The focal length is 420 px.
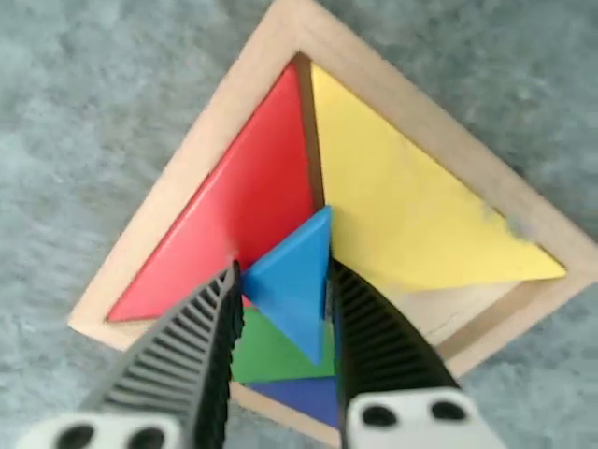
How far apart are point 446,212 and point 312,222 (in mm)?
38

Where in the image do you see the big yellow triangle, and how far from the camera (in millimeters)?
(402, 207), 118 millimeters

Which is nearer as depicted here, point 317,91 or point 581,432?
point 317,91

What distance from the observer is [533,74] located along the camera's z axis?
11.0 cm

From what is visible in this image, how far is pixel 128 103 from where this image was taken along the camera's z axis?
11.1 cm

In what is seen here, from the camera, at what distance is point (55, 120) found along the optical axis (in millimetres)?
113

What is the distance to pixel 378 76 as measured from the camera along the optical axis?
10.1 centimetres

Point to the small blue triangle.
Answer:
[291, 285]

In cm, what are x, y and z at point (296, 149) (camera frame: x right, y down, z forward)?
(0.0, -2.0, 10.9)

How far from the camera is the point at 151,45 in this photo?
0.104 m

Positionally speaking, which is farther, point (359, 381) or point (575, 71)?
point (575, 71)

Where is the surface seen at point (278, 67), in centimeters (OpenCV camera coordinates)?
(-0.5, -3.7, 9.8)

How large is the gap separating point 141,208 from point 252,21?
0.057 m

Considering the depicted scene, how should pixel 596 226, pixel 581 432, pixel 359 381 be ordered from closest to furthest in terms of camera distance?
pixel 359 381
pixel 596 226
pixel 581 432

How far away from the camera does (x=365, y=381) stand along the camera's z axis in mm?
84

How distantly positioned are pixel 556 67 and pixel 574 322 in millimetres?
94

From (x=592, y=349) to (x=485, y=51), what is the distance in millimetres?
124

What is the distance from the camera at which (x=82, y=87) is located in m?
0.109

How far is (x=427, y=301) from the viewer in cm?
14.3
